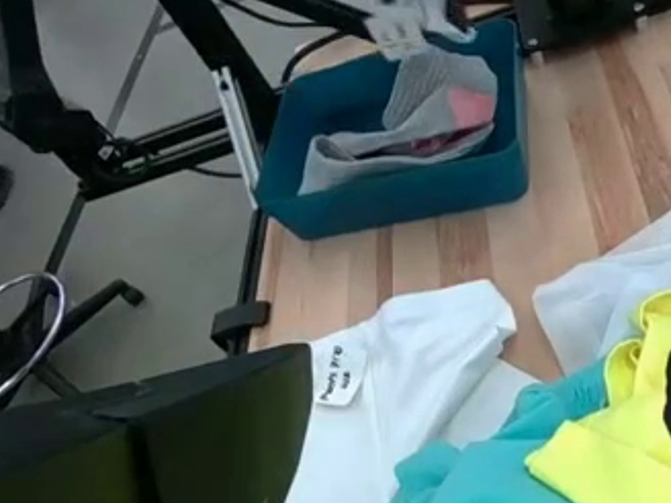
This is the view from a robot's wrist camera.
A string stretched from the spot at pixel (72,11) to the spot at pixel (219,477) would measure 4668 millimetres.
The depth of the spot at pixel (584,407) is 381 millimetres.
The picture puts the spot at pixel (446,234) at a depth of 587 millimetres.
